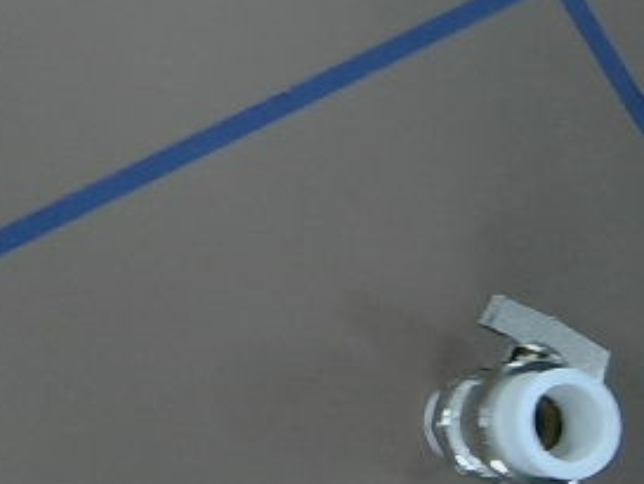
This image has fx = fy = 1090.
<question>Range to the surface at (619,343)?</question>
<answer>The depth is 47.0 centimeters.</answer>
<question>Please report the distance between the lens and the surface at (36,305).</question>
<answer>42.8 centimeters, roughly.</answer>
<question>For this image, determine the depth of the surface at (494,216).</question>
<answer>Roughly 47.0 centimeters.</answer>
